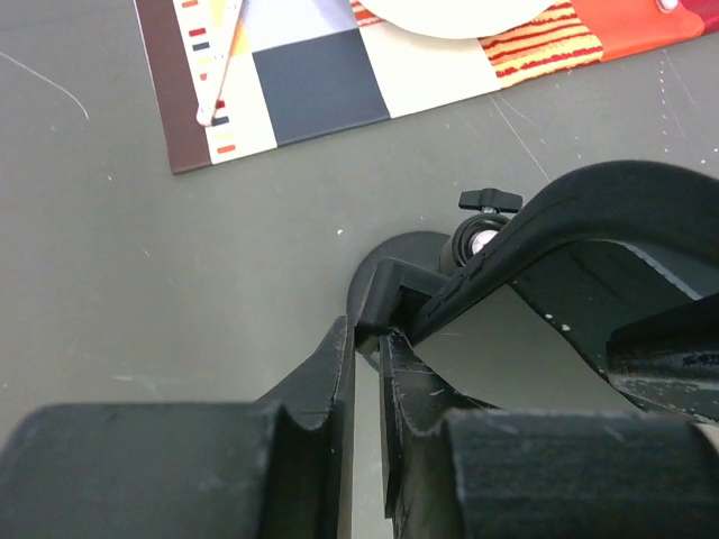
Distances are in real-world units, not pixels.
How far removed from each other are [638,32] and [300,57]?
0.28m

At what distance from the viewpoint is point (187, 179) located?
33.6 centimetres

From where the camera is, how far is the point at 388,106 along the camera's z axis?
1.147 ft

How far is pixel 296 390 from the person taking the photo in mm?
84

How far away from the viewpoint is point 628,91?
36.1cm

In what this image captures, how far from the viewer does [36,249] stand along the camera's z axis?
1.057ft

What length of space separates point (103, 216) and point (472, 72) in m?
0.31

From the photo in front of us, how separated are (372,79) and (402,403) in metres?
0.33

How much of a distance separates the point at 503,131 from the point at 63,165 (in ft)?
1.14

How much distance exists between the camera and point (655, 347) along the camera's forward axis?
0.08m

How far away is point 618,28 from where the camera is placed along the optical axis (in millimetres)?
364

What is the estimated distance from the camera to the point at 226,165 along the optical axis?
0.34m

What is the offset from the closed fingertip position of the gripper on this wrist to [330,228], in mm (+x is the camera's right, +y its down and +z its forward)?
(-27, -51, 182)

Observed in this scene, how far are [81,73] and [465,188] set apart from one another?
322 millimetres

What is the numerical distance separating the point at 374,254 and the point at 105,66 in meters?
0.27

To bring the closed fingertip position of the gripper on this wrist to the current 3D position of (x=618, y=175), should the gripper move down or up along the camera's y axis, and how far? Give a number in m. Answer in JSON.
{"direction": "up", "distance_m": 0.031}

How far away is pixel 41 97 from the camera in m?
0.35

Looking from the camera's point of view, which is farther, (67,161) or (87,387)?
(67,161)

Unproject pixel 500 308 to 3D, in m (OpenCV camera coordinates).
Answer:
(0.031, 0.009, 0.101)

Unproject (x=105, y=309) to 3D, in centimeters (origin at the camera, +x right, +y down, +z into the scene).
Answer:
(-18.9, 2.8, 31.5)

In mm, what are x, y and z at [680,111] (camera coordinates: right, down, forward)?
(260, -131, 358)

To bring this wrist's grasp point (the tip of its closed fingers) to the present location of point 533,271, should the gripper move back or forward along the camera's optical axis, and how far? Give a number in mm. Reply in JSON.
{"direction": "back", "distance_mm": 68}

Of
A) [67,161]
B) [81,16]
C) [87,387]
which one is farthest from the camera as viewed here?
[81,16]

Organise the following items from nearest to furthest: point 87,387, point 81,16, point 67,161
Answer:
point 87,387, point 67,161, point 81,16

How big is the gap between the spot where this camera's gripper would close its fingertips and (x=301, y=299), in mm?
178

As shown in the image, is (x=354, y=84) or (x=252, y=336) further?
(x=354, y=84)
